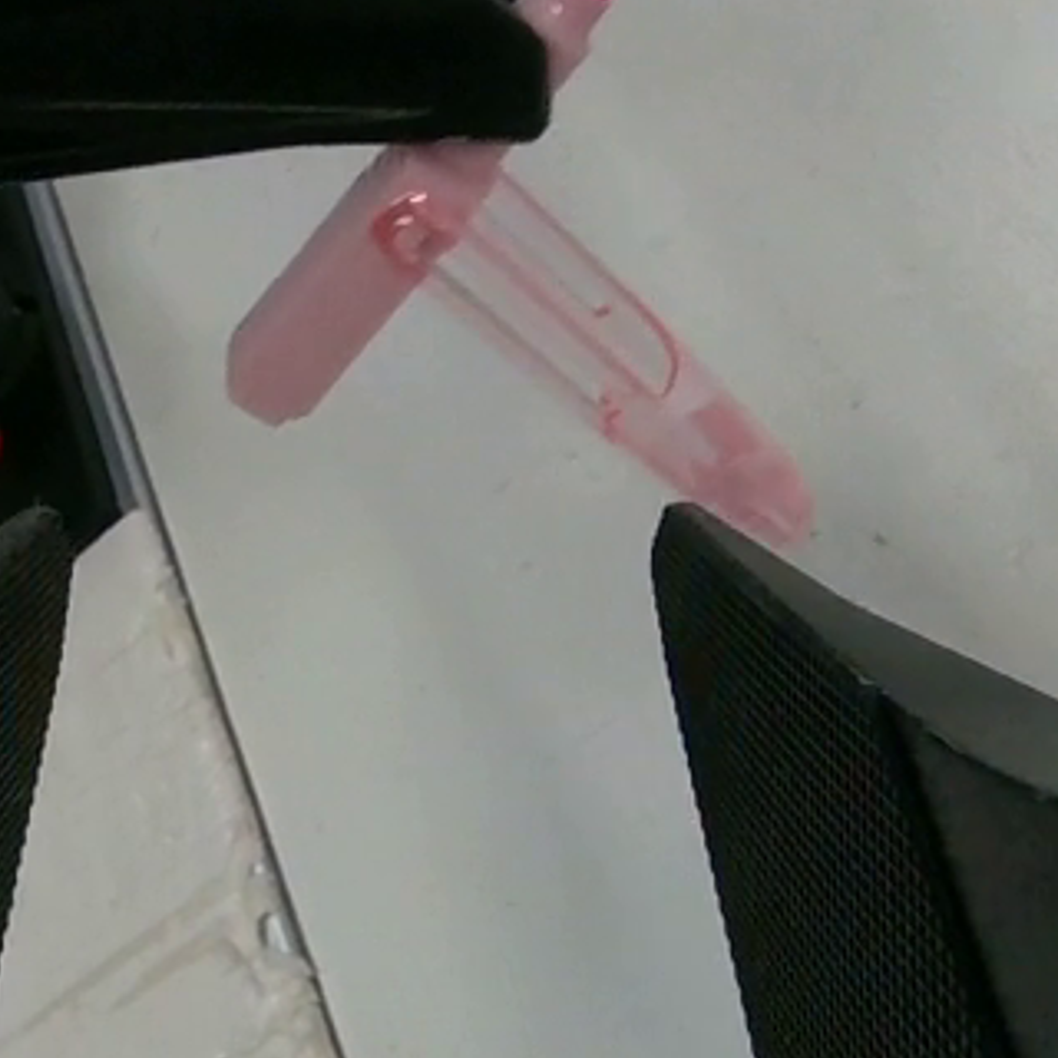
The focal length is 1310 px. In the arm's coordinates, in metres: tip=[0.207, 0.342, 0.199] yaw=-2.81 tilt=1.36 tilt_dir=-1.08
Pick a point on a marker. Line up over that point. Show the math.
Marker: at (342, 309)
Where the gripper would land: (862, 715)
Offset right in the image ~ -0.007 m
Offset up in the image ~ 0.030 m
Image right, in the arm's axes = (cos(yaw), sin(yaw)) = (cos(-2.81), sin(-2.81)) = (-0.946, -0.326)
Image up, in the arm's axes = (-sin(yaw), cos(yaw)) = (0.326, -0.946)
Move = offset right * image right + offset up * image up = -0.007 * (-0.946, -0.326) + 0.030 * (0.326, -0.946) = (0.016, -0.026) m
Target = tip + move = (0.207, 0.342) + (0.016, -0.026) = (0.223, 0.316) m
Length of the move = sqrt(0.016**2 + (-0.026)**2) = 0.031 m
Lined up before moving (within 0.02 m)? 0.031 >= 0.02, so no
